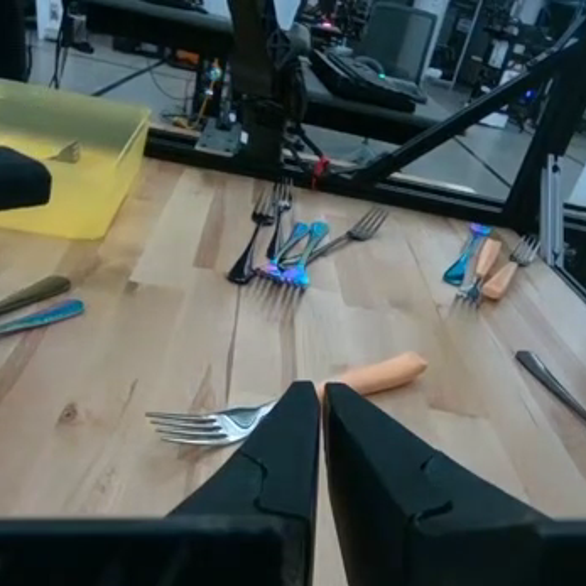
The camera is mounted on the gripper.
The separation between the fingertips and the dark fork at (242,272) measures 0.368 metres.
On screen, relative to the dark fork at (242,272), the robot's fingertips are lower.
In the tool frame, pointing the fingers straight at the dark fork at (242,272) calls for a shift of 0.037 metres left and 0.076 metres down.
